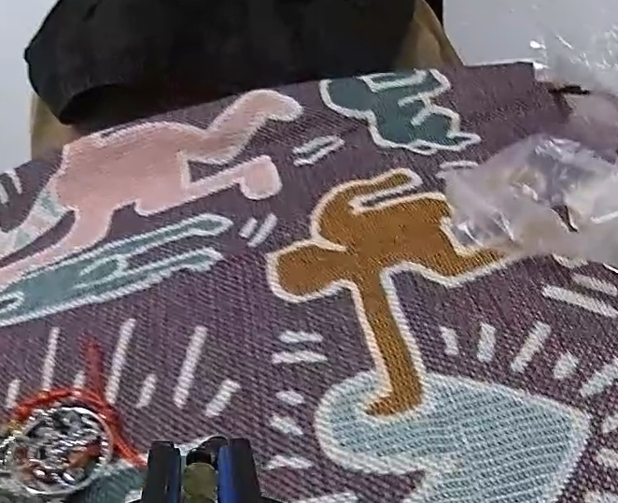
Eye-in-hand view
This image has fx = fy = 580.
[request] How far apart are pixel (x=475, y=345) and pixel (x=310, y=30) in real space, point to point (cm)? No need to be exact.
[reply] 43
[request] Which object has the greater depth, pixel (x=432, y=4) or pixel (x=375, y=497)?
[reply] pixel (x=432, y=4)
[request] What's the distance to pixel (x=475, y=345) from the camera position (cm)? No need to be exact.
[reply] 25
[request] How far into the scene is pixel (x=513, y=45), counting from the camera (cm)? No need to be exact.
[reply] 128
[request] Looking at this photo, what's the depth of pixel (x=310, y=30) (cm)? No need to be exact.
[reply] 58
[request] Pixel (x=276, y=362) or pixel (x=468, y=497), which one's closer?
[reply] pixel (x=468, y=497)
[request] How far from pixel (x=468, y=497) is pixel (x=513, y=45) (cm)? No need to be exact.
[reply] 132
